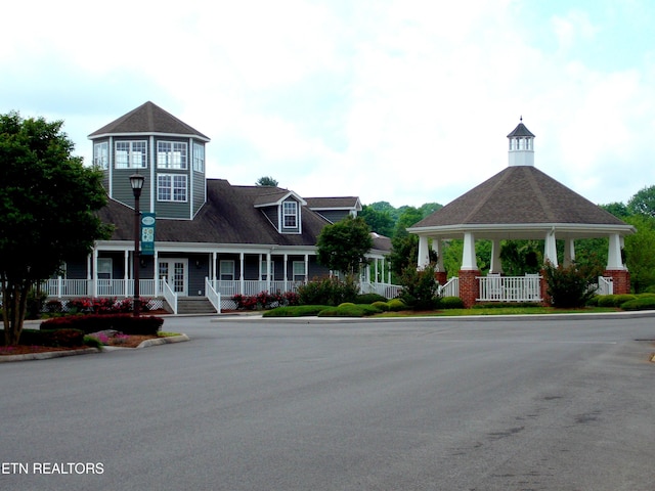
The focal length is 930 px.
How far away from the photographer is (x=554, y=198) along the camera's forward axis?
148ft

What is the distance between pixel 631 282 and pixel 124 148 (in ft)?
118

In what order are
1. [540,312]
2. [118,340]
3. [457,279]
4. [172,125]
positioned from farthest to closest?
[172,125] > [457,279] > [540,312] > [118,340]

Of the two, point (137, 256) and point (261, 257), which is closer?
point (137, 256)

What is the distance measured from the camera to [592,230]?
43.3m

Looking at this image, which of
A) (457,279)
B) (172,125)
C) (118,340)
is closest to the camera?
(118,340)

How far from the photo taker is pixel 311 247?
54.8 meters

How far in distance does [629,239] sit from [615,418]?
5566cm

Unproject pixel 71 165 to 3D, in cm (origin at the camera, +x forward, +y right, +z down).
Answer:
(2278, -627, -197)

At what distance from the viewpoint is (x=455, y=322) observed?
3444 centimetres

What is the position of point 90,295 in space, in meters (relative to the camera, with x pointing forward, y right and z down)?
(48.28, -12.29, 2.57)

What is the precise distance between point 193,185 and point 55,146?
1188 inches

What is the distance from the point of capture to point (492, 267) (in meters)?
48.1

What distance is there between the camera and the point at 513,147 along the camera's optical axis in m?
49.0

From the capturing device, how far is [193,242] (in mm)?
50219

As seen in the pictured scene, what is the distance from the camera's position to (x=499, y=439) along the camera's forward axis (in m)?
9.91

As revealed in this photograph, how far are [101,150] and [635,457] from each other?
46.2 metres

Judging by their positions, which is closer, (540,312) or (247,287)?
(540,312)

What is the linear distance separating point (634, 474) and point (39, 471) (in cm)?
536

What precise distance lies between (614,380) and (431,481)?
8.33m

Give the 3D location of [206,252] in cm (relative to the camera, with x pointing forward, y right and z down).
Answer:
(5097, -664, 36)

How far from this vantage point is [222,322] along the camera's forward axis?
38.3m

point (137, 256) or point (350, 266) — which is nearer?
point (137, 256)
